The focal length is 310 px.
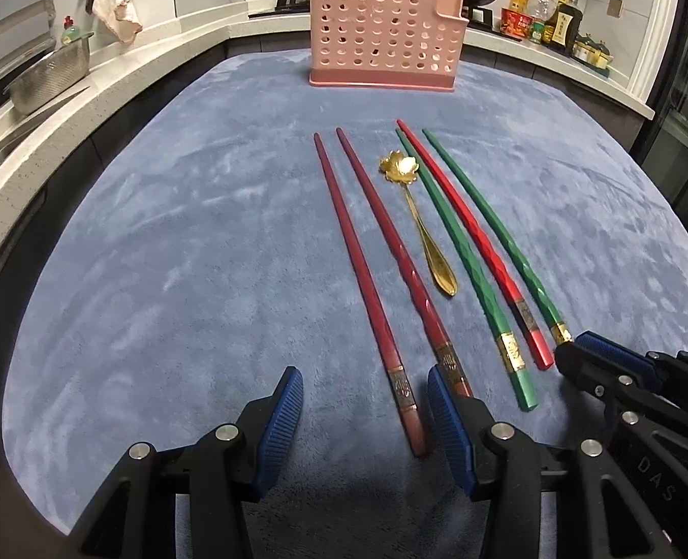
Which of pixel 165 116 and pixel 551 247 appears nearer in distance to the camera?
pixel 551 247

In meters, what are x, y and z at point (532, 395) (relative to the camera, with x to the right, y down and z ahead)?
(0.087, 0.054, 0.119)

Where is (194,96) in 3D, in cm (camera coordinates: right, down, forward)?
(-20.1, -24.3, 32.9)

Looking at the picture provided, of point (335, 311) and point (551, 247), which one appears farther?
point (551, 247)

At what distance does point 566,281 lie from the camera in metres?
0.16

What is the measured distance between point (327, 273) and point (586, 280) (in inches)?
6.62

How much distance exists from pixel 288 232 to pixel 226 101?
0.803 feet

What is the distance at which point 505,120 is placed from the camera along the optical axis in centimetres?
29.4

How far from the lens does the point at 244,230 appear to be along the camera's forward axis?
18.1 centimetres

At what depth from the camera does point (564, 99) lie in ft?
1.35

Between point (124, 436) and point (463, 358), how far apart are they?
17.0 cm

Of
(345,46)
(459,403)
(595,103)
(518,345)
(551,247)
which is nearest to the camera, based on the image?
(459,403)

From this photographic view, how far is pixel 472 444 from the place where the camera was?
0.229ft

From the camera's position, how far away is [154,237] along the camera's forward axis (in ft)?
0.59

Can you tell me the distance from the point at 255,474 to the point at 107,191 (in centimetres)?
28.0

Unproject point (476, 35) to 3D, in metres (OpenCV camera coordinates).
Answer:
(0.307, -0.596, 0.533)

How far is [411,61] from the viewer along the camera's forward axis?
29.8cm

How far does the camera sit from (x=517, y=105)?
334 mm

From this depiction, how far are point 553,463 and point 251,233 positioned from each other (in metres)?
0.18

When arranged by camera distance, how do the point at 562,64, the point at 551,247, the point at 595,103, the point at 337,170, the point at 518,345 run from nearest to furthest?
the point at 518,345 < the point at 551,247 < the point at 337,170 < the point at 562,64 < the point at 595,103

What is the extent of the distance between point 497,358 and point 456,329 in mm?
25

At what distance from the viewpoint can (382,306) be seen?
0.15 metres

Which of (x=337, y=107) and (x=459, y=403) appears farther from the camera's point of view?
(x=337, y=107)
